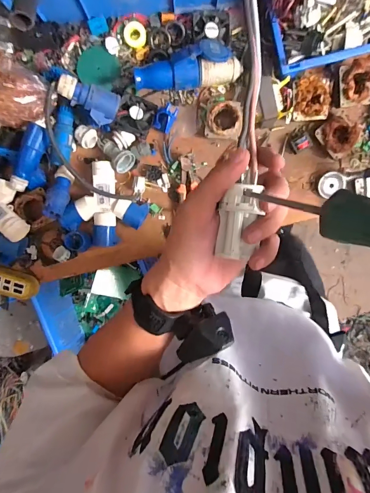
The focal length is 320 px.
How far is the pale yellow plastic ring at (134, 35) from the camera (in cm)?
70.1
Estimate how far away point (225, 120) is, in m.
0.699
